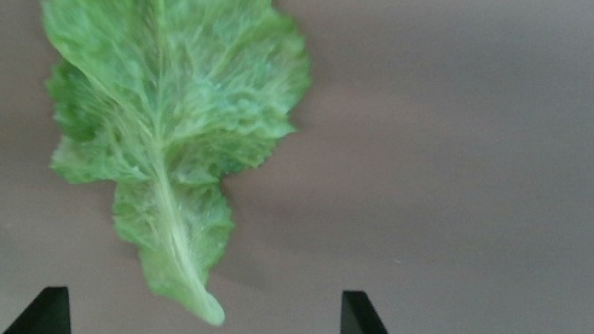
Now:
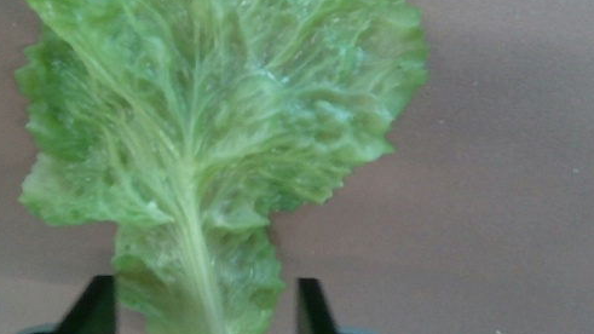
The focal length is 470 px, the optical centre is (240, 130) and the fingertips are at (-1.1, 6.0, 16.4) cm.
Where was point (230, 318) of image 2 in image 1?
[193, 246]
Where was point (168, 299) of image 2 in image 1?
[151, 232]
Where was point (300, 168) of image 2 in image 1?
[240, 143]
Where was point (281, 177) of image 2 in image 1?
[227, 149]
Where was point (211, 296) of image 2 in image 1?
[177, 228]
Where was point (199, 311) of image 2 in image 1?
[170, 239]
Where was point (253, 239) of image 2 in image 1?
[209, 192]
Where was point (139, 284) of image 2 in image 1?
[131, 223]
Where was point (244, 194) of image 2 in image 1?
[200, 161]
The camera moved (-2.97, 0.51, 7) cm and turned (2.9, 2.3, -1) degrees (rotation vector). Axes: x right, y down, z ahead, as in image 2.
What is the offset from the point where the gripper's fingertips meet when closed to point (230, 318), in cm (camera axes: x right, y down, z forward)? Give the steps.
In image 1: (193, 246)
Lens distortion: small
Corrected for the turn = (193, 246) rotated by (-2.9, -2.3, 1) degrees = (171, 271)
Parallax in x = 171 - 230 = -59 px
Pixels from centre = 171 - 240 = -69 px
Depth = (focal length * move right - pixels from centre * move ahead) / parallax = (470 * (-2.97) - (-69) * 7) / (-59) = (-1395.9 - (-483)) / (-59) = -912.9 / (-59) = 15.5 cm
Right of the camera = (x - centre x) * depth / focal length = (230 - 240) * 15.5 / 470 = -0.3 cm
Down from the camera = (y - centre y) * depth / focal length = (318 - 130) * 15.5 / 470 = 6.2 cm
Offset = (right, down, depth) - fingertips = (-0.3, 6.2, 15.5) - (-1.1, 6.0, 16.4) = (0.8, 0.2, -0.9) cm
Between the fingers? yes
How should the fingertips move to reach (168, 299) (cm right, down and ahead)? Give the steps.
In image 1: (151, 232)
Lens distortion: small
Corrected for the turn = (151, 232) rotated by (-2.9, -2.3, 1) degrees = (128, 256)
Parallax in y = 256 - 299 = -43 px
Pixels from centre = 256 - 130 = 126 px
Depth = (focal length * move down - pixels from centre * move ahead) / parallax = (470 * 0.51 - 126 * 7) / (-43) = (239.7 - 882) / (-43) = -642.3 / (-43) = 14.9 cm
Right of the camera = (x - centre x) * depth / focal length = (168 - 240) * 14.9 / 470 = -2.3 cm
Down from the camera = (y - centre y) * depth / focal length = (299 - 130) * 14.9 / 470 = 5.4 cm
Offset = (right, down, depth) - fingertips = (-2.3, 5.4, 14.9) - (-1.1, 6.0, 16.4) = (-1.2, -0.6, -1.5) cm
Between the fingers? yes
